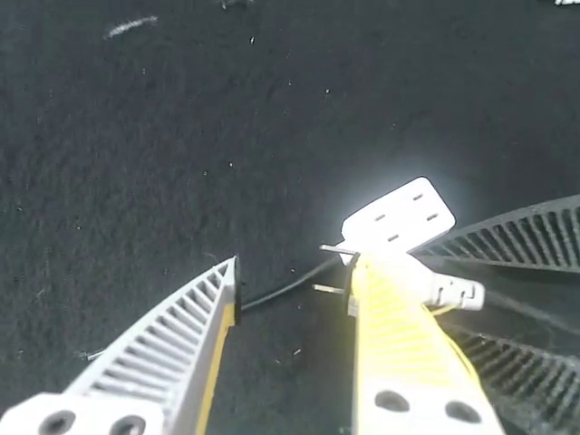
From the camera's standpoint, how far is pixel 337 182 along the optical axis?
231 millimetres

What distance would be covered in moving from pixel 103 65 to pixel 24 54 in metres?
0.055

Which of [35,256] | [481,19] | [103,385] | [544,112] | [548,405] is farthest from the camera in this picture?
[481,19]

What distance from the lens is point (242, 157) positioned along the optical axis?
23.8 cm

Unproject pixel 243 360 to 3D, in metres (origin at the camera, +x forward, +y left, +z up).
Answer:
(0.198, 0.017, -0.071)

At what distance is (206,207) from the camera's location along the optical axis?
227 millimetres

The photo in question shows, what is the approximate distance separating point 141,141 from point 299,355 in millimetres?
149

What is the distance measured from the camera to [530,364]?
110 mm

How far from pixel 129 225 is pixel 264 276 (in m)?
0.079

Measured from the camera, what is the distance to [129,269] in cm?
21.4

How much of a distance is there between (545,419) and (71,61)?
297 millimetres

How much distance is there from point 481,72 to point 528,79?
28mm

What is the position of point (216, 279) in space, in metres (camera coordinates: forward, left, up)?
(0.119, 0.018, -0.020)

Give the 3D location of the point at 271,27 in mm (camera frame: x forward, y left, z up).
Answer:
(274, 5, 122)

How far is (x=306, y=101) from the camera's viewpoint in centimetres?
25.2

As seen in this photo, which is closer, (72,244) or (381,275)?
(381,275)

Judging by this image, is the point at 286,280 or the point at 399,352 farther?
the point at 286,280

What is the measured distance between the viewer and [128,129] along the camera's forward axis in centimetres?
24.6

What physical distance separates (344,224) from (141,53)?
0.567ft

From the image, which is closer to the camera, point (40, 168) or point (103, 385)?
point (103, 385)

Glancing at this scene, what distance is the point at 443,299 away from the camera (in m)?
0.134

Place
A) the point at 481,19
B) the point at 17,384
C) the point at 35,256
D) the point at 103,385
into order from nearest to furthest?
the point at 103,385 < the point at 17,384 < the point at 35,256 < the point at 481,19

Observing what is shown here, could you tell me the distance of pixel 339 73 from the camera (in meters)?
0.259
